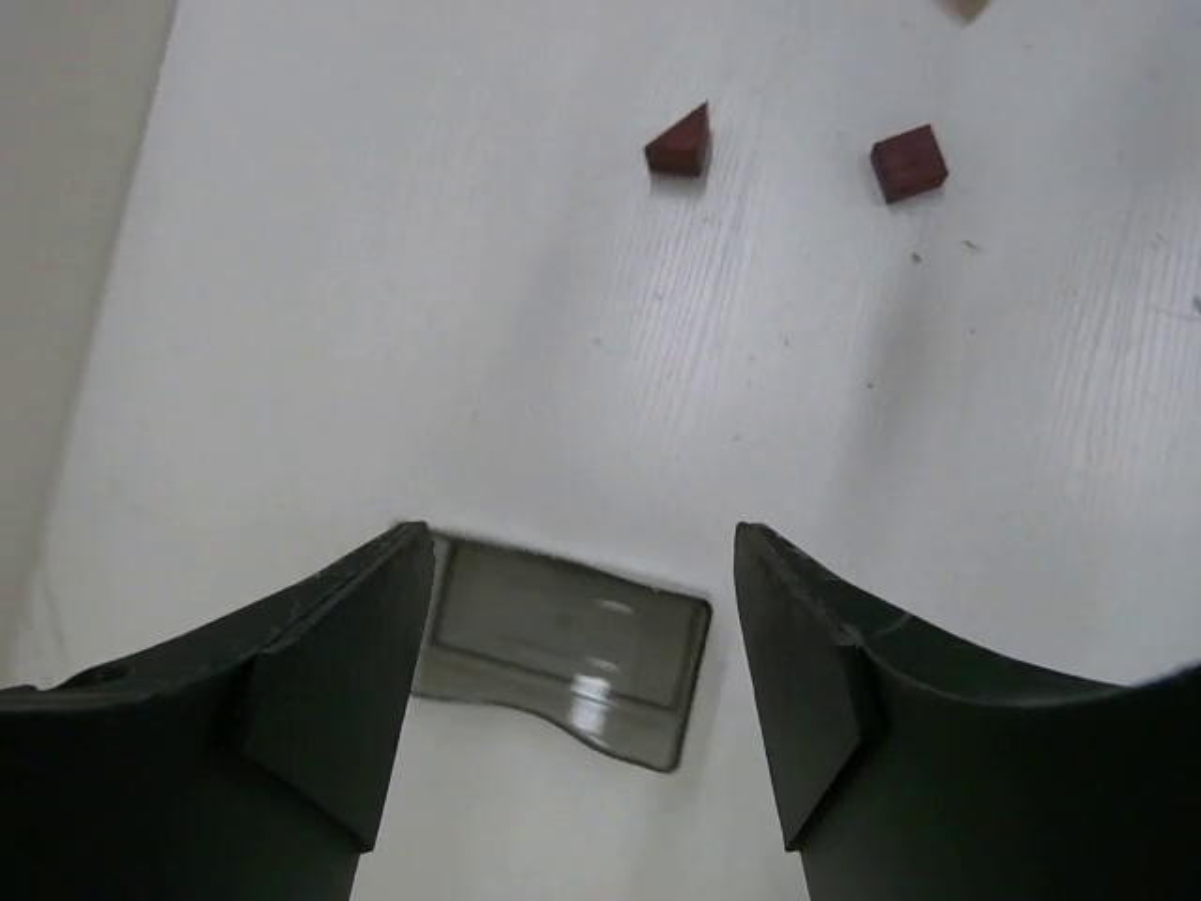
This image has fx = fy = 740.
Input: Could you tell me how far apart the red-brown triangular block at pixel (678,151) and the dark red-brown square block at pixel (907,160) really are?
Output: 11.7 cm.
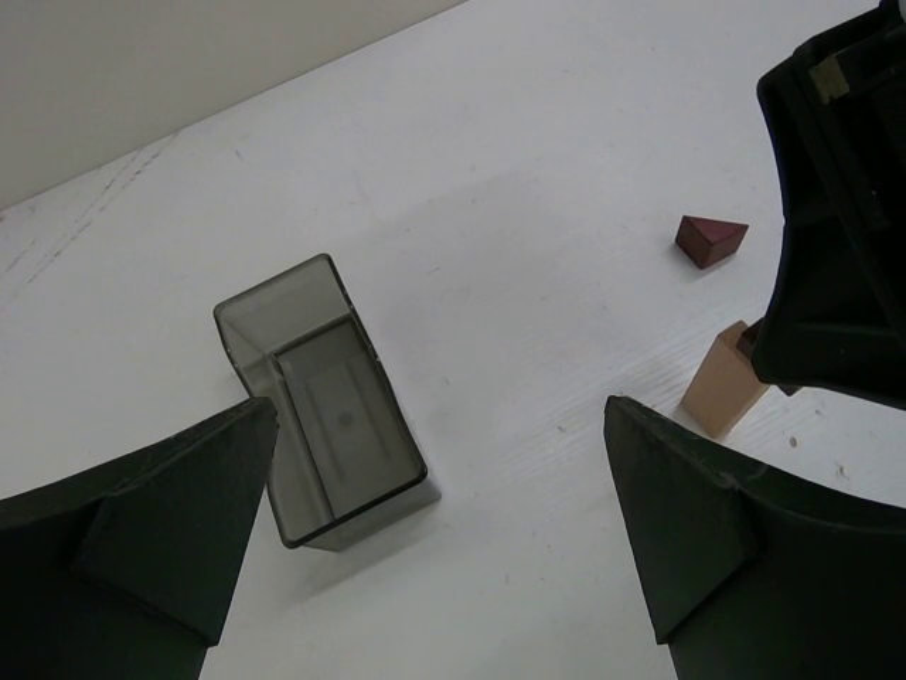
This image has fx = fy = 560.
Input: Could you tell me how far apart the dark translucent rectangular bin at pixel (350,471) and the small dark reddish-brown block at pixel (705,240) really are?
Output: 26.8 cm.
